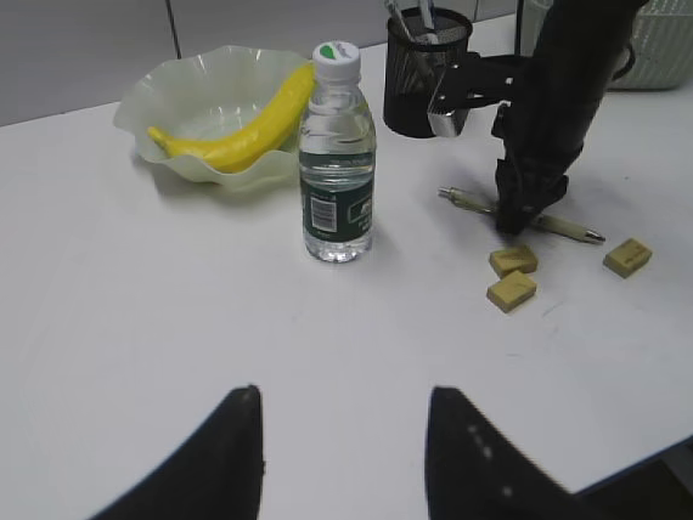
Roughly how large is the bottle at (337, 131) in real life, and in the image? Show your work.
Physical size ≈ 17.0 cm
Edge pixels: (337, 41), (337, 261)
Apparent size = 261 − 41 = 220 px
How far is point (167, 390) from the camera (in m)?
0.41
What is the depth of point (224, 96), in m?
0.65
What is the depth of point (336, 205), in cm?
44.5
